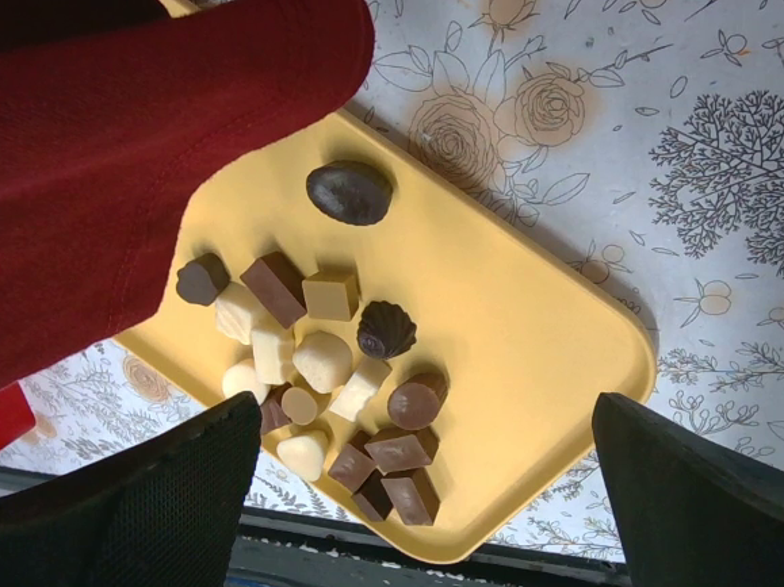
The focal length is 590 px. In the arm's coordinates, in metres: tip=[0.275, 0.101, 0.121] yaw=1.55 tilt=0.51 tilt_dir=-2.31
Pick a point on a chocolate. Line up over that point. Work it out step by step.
Chocolate: pixel (348, 187)
Going straight down, the gripper lands at: (536, 243)
Error right in the image ~ -0.075 m
Error up in the image ~ 0.018 m
Image right, in the arm's axes = (cos(yaw), sin(yaw)) = (cos(1.55), sin(1.55)) = (0.021, 1.000)
Image up, in the arm's axes = (-sin(yaw), cos(yaw)) = (-1.000, 0.021)
Move = error right * image right + error up * image up = -0.075 * (0.021, 1.000) + 0.018 * (-1.000, 0.021) = (-0.020, -0.075) m
Target = tip + move = (0.275, 0.101) + (-0.020, -0.075) = (0.255, 0.026) m
Distance to move = sqrt((-0.020)**2 + (-0.075)**2) = 0.078 m
Already lined up (within 0.02 m)? 0.078 >= 0.02, so no
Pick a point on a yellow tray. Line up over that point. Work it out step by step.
Yellow tray: pixel (535, 342)
Going straight down, the gripper lands at: (536, 243)
Error right in the image ~ 0.003 m
Error up in the image ~ -0.051 m
Image right, in the arm's axes = (cos(yaw), sin(yaw)) = (cos(1.55), sin(1.55)) = (0.021, 1.000)
Image up, in the arm's axes = (-sin(yaw), cos(yaw)) = (-1.000, 0.021)
Move = error right * image right + error up * image up = 0.003 * (0.021, 1.000) + (-0.051) * (-1.000, 0.021) = (0.051, 0.002) m
Target = tip + move = (0.275, 0.101) + (0.051, 0.002) = (0.326, 0.103) m
Distance to move = sqrt(0.051**2 + 0.002**2) = 0.051 m
Already lined up (within 0.02 m)? 0.051 >= 0.02, so no
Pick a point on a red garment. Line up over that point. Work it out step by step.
Red garment: pixel (37, 148)
Going straight down, the gripper lands at: (536, 243)
Error right in the image ~ -0.056 m
Error up in the image ~ 0.068 m
Image right, in the arm's axes = (cos(yaw), sin(yaw)) = (cos(1.55), sin(1.55)) = (0.021, 1.000)
Image up, in the arm's axes = (-sin(yaw), cos(yaw)) = (-1.000, 0.021)
Move = error right * image right + error up * image up = -0.056 * (0.021, 1.000) + 0.068 * (-1.000, 0.021) = (-0.069, -0.055) m
Target = tip + move = (0.275, 0.101) + (-0.069, -0.055) = (0.206, 0.046) m
Distance to move = sqrt((-0.069)**2 + (-0.055)**2) = 0.088 m
Already lined up (within 0.02 m)? 0.088 >= 0.02, so no
